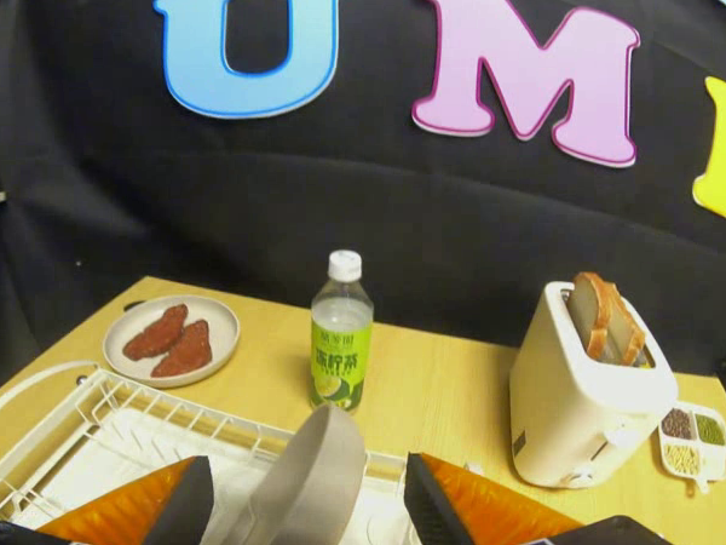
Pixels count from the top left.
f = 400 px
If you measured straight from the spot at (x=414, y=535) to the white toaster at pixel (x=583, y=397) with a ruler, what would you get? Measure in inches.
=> Estimated: 7.7 inches.
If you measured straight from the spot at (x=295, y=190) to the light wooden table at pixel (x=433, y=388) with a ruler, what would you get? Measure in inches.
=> Estimated: 14.6 inches.
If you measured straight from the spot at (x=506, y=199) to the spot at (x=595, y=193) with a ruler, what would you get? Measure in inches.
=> Estimated: 5.8 inches.
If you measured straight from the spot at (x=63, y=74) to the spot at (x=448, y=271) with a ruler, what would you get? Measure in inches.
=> Estimated: 31.7 inches.
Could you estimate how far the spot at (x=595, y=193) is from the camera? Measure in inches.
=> The depth is 20.2 inches.
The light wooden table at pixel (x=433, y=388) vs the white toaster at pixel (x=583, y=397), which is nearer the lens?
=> Looks like the white toaster.
